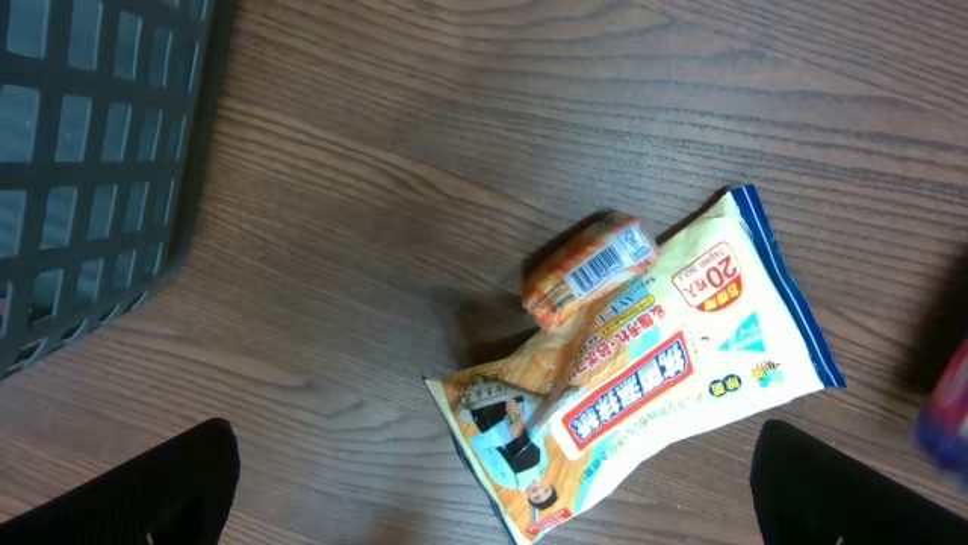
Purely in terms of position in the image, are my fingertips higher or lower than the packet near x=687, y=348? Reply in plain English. The fingertips are lower in the image.
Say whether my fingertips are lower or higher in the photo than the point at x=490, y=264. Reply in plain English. In the photo, the fingertips appear lower than the point at x=490, y=264.
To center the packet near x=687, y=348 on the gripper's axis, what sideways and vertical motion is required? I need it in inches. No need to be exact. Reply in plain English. The in-plane displacement from the gripper axis to the packet near x=687, y=348 amounts to 5 inches right and 4 inches down.
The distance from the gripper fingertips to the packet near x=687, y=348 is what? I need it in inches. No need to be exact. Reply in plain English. The distance separating the packet near x=687, y=348 from the fingertips is 9 inches.
